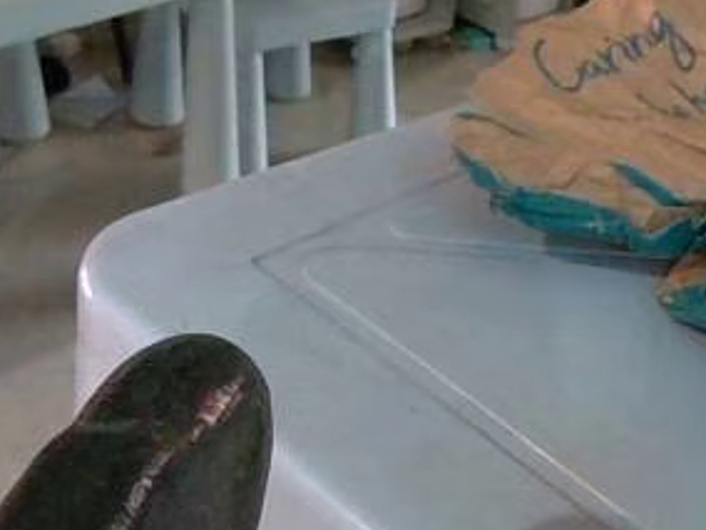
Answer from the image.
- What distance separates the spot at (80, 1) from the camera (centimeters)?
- Roughly 99.0 cm
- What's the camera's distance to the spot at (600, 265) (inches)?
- Roughly 9.0 in
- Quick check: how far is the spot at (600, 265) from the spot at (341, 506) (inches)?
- Roughly 3.7 in
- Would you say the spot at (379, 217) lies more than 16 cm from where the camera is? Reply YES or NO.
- YES
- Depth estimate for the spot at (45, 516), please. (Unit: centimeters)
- Roughly 7.2 cm
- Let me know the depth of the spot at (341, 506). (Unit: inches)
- Roughly 6.6 in
